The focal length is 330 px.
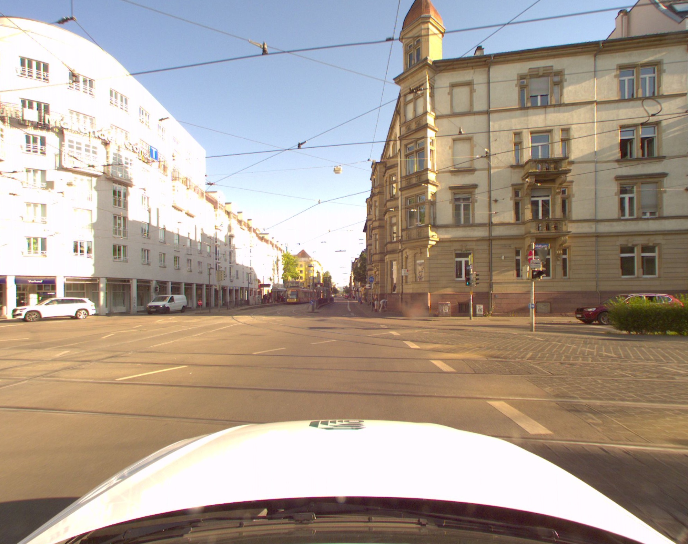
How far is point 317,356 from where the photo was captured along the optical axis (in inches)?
324

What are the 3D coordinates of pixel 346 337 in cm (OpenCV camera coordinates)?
(4, 232, 1180)

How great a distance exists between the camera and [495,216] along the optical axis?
23733 millimetres

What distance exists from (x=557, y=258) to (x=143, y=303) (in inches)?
1616

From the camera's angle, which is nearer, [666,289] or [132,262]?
[666,289]

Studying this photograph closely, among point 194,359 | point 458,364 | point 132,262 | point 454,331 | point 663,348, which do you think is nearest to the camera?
point 458,364

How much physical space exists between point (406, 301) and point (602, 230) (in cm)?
1388

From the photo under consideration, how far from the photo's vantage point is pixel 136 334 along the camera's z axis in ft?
42.5

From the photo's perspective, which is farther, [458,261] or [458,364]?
[458,261]

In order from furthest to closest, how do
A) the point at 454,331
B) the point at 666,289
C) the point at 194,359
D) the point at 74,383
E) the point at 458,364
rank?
1. the point at 666,289
2. the point at 454,331
3. the point at 194,359
4. the point at 458,364
5. the point at 74,383

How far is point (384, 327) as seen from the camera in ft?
52.4

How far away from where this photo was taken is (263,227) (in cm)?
1868

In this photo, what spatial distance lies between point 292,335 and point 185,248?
1422 inches

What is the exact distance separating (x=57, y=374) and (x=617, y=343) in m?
14.7

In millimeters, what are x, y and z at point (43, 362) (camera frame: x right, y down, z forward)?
(-7070, 2094, 7462)

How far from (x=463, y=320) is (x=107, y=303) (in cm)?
3323

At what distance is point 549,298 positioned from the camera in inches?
901

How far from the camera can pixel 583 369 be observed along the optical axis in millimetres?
6801

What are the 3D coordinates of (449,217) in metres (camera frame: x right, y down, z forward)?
(7.42, -3.75, 24.27)

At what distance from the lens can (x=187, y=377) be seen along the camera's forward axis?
6123 millimetres

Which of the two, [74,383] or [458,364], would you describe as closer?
[74,383]

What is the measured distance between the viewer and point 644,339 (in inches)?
478

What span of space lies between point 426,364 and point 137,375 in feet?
19.5
